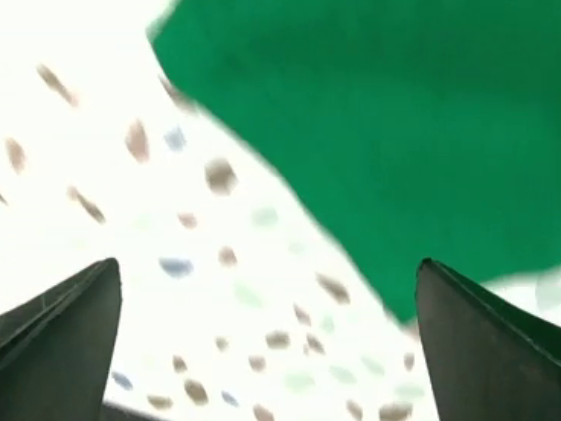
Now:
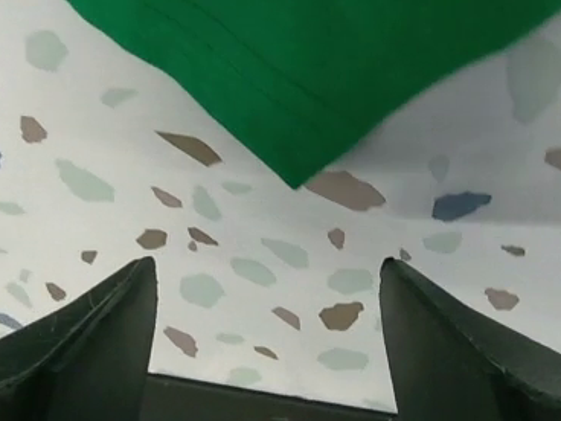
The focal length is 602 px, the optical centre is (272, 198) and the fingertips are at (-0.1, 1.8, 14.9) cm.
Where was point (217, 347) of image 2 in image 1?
out of view
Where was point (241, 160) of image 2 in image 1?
[364, 303]
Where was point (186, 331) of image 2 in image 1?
[271, 410]
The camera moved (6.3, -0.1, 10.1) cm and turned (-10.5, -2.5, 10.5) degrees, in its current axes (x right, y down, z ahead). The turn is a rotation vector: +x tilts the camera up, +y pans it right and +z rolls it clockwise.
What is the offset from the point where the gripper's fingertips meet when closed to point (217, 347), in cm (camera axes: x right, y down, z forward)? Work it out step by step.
Same point in image 1: out of view, so can't triangulate
Estimated depth: about 23.9 cm
Right of the camera = (x - centre x) * depth / focal length = (217 - 272) * 23.9 / 602 = -2.2 cm
Down from the camera = (y - centre y) * depth / focal length = (347 - 198) * 23.9 / 602 = 5.9 cm
Offset = (right, down, depth) - fingertips = (-2.2, 5.9, 23.9) - (-0.1, 1.8, 14.9) = (-2.1, 4.1, 9.0) cm
Would the fingertips close on that exact spot? no
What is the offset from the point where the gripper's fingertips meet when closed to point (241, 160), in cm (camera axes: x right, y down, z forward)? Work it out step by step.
Same point in image 1: (364, 303)
Lens distortion: small
With the camera's turn undone = (364, 303) rotated by (10.5, 2.5, -10.5) degrees = (397, 172)
Parallax in x = 397 - 241 = 156 px
Pixels from centre = 397 - 272 = 125 px
Depth = (focal length * move right - pixels from centre * move ahead) / parallax = (602 * 6.3 - 125 * 10.1) / 156 = (3792.6 - 1262.5) / 156 = 2530.1 / 156 = 16.2 cm
Right of the camera = (x - centre x) * depth / focal length = (241 - 272) * 16.2 / 602 = -0.8 cm
Down from the camera = (y - centre y) * depth / focal length = (160 - 198) * 16.2 / 602 = -1.0 cm
Offset = (right, down, depth) - fingertips = (-0.8, -1.0, 16.2) - (-0.1, 1.8, 14.9) = (-0.7, -2.8, 1.3) cm
Would the fingertips close on that exact spot? no
